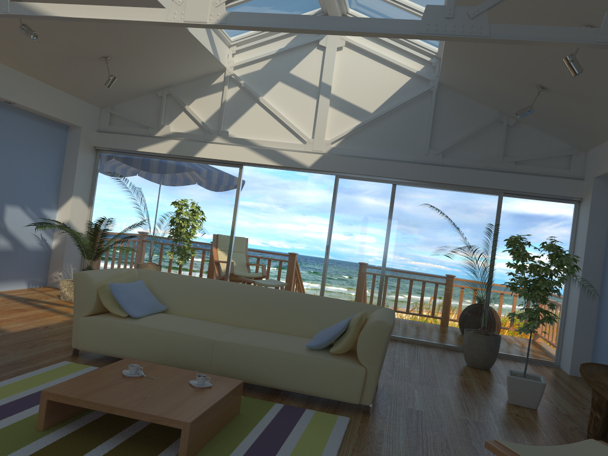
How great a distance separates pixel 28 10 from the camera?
3173mm

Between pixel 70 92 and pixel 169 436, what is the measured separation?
5.40m

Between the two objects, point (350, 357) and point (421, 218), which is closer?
point (350, 357)

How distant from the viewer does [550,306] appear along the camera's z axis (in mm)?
4336

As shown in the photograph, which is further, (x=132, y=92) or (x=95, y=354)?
(x=132, y=92)

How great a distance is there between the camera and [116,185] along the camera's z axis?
7457mm

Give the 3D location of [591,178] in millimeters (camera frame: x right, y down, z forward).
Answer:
(3231, -558, 5926)

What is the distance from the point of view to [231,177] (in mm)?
7119

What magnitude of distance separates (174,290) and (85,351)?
2.75ft

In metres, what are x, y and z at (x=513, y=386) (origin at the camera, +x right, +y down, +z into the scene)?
(1.70, 1.28, 4.26)

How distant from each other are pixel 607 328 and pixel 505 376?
1196 mm

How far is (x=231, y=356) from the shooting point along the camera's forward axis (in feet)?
12.1

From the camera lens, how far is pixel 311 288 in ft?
44.1

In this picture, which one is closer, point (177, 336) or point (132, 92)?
point (177, 336)

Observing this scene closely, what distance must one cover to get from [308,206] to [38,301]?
8219mm

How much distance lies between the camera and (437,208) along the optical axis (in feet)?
21.4

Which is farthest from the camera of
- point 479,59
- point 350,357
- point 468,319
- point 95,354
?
point 468,319

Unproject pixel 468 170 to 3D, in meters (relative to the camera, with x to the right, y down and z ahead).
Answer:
(2.00, -0.70, 6.39)

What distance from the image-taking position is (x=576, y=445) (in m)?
2.26

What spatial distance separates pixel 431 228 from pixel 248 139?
2645mm

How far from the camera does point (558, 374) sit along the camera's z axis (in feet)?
18.8

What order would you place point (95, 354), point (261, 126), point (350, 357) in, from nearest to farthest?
point (350, 357), point (95, 354), point (261, 126)

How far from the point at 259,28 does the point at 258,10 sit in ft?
12.9
